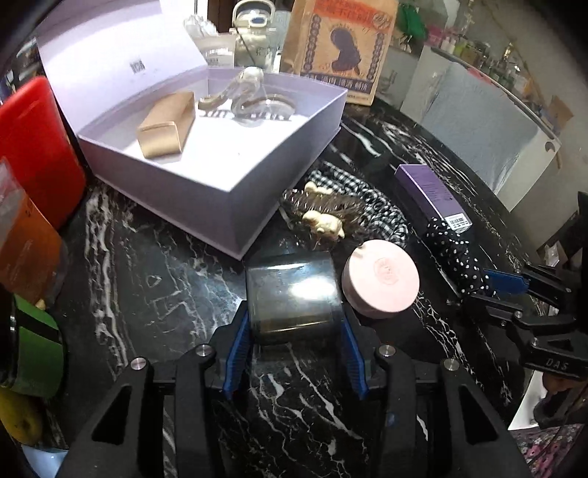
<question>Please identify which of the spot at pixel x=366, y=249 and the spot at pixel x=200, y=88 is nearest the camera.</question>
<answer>spot at pixel x=366, y=249</answer>
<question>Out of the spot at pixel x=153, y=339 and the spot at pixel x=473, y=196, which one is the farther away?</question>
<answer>spot at pixel x=473, y=196</answer>
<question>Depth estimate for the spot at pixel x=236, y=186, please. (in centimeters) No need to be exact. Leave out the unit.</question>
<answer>10</answer>
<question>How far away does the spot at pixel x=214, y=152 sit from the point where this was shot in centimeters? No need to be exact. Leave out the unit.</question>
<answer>20</answer>
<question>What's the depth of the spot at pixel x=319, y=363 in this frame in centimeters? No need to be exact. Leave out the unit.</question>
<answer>12</answer>
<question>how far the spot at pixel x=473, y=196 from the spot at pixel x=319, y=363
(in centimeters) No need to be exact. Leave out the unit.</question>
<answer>30</answer>
